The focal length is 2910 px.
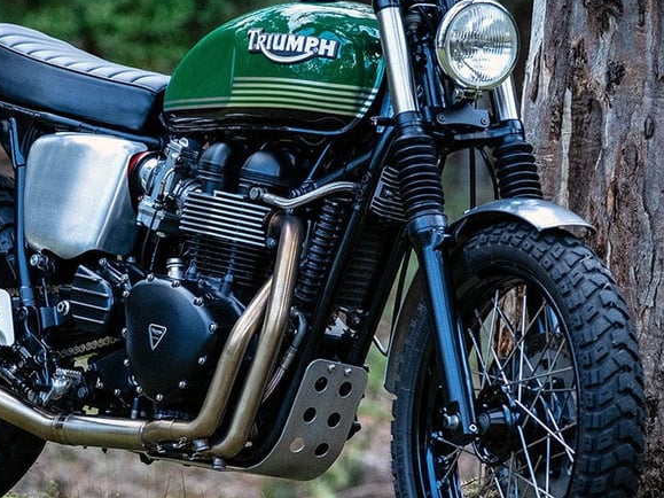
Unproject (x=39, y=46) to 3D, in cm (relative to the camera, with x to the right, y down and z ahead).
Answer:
(-87, -60, 859)

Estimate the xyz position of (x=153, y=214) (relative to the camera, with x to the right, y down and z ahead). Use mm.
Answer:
(-485, -95, 7875)

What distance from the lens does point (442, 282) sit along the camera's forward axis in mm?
6471

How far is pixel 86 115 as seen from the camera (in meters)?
8.26

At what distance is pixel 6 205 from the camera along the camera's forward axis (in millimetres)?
8679

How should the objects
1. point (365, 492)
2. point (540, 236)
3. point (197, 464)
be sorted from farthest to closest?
point (365, 492) > point (197, 464) > point (540, 236)

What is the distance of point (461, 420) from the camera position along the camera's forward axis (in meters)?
6.28

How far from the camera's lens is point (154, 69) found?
919 inches

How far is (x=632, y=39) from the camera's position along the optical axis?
25.7 ft

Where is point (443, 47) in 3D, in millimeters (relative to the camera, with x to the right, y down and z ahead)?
(246, -445, 6434)

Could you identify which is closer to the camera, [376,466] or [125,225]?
[125,225]

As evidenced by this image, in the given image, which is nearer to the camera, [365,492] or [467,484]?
[467,484]

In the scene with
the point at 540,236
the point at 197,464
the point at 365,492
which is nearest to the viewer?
the point at 540,236

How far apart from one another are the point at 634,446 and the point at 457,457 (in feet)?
3.35

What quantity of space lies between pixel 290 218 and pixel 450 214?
49.0ft

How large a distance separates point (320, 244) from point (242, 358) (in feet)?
1.12

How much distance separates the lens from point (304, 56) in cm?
709

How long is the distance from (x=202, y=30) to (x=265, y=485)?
8.04 m

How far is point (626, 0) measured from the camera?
7.84m

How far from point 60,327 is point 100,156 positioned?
0.52m

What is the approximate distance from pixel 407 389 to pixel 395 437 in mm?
130

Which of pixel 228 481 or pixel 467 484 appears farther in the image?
pixel 228 481

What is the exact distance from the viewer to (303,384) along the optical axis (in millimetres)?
7107
